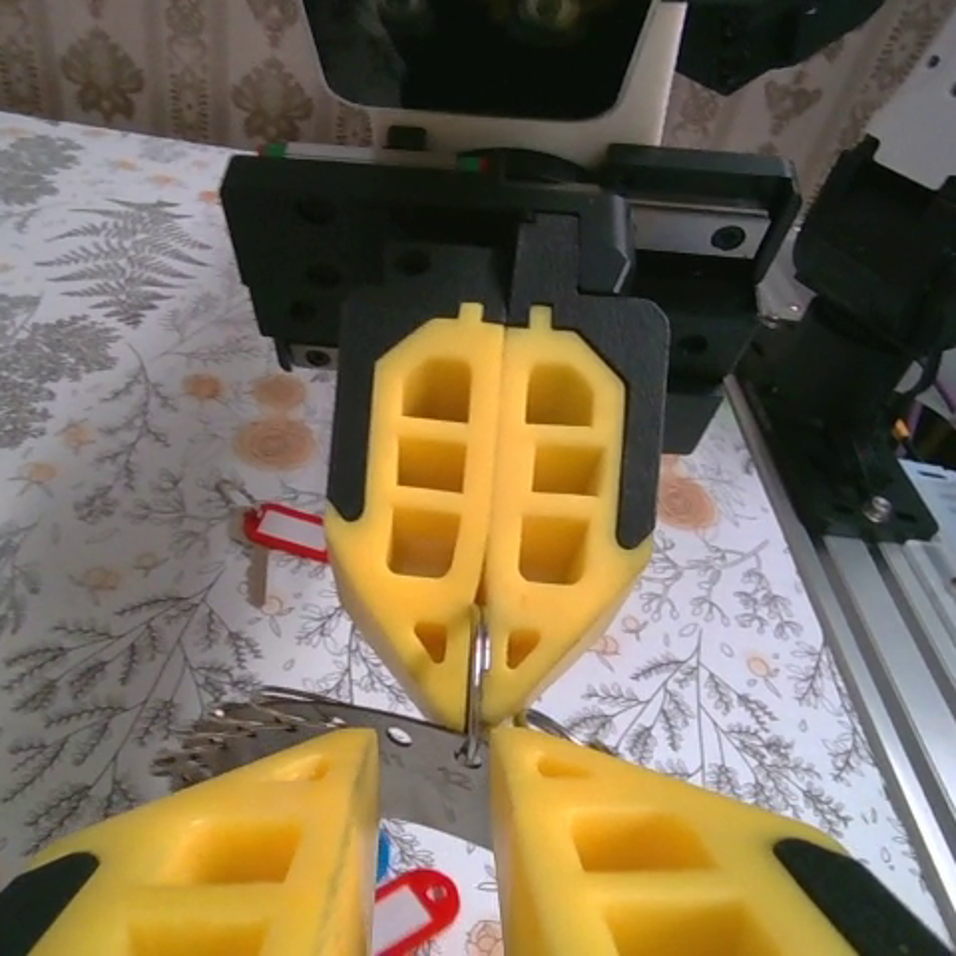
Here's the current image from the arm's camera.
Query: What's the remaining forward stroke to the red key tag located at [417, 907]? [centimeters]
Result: About 8.4 centimeters
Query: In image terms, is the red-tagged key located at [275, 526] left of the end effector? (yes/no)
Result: Yes
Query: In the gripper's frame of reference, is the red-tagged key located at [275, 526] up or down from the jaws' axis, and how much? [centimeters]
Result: Down by 9.3 centimeters
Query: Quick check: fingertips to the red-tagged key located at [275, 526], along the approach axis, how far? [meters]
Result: About 0.222 meters
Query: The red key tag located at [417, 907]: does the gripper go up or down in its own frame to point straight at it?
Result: Down
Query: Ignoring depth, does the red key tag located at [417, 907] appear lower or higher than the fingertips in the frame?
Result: Lower
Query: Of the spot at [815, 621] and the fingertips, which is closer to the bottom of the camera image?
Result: The fingertips
